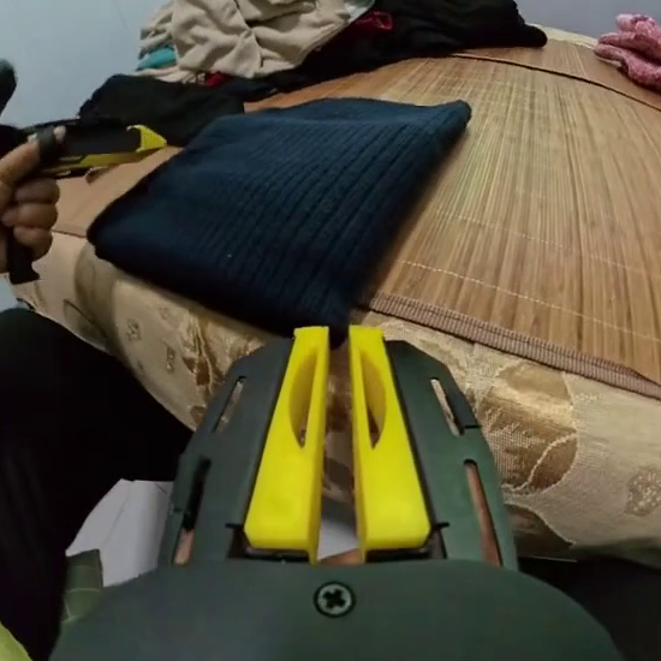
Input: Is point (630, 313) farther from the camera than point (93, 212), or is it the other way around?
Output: Point (93, 212).
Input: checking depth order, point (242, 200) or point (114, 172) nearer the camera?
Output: Point (242, 200).
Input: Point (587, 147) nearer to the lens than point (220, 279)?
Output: No.
